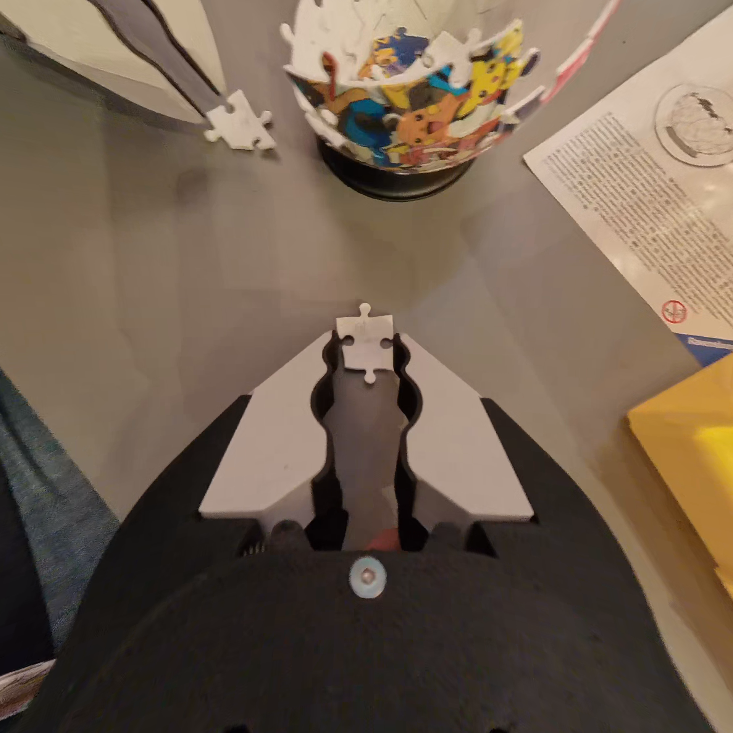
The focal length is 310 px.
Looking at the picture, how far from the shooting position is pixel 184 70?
0.173 m

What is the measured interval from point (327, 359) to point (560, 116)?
7.36 inches

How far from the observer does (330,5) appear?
0.143 meters

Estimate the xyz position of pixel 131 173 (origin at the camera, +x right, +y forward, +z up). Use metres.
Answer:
(-0.127, 0.166, 0.104)

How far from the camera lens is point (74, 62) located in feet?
0.380

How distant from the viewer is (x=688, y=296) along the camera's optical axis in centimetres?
15.5

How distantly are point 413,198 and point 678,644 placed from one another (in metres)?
0.243

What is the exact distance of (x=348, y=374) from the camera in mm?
153

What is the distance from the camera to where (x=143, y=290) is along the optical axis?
159 mm

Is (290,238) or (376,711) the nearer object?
(376,711)

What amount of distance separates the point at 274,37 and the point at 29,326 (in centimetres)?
20.5

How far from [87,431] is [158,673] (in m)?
0.155

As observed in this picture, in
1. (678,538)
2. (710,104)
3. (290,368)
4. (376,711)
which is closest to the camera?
(376,711)

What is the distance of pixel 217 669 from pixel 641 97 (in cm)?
28.2

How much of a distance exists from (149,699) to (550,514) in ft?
0.230

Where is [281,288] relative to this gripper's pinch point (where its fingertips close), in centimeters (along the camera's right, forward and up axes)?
(-4.4, 0.6, 2.5)

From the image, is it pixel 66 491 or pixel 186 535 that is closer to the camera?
pixel 186 535

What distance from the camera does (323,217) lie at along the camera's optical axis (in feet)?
0.533

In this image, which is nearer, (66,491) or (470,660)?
(470,660)

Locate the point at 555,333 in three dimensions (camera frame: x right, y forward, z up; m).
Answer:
(0.095, 0.154, 0.016)

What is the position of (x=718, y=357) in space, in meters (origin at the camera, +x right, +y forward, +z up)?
(0.174, 0.152, 0.004)

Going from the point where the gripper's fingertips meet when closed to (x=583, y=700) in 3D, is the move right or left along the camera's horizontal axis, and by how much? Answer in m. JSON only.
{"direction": "right", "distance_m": 0.027}

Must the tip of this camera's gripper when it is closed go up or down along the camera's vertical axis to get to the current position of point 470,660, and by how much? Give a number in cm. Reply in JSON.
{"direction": "down", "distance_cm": 5.4}

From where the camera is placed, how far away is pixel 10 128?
16.9 cm

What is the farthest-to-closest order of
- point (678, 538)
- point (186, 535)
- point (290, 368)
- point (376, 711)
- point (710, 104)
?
point (710, 104) → point (678, 538) → point (290, 368) → point (186, 535) → point (376, 711)

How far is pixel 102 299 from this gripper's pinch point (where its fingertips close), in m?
0.137

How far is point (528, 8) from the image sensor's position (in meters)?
0.127
